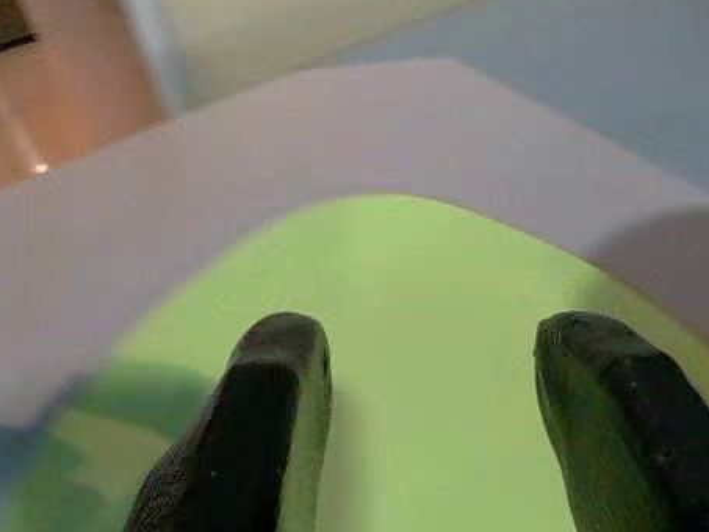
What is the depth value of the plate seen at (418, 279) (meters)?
0.221 m
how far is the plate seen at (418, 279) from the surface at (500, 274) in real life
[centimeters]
2.8 cm
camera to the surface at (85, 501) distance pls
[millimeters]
172 mm
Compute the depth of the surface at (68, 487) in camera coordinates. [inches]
6.9 in
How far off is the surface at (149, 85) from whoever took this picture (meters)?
0.385 m
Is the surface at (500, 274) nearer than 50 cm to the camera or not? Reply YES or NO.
YES
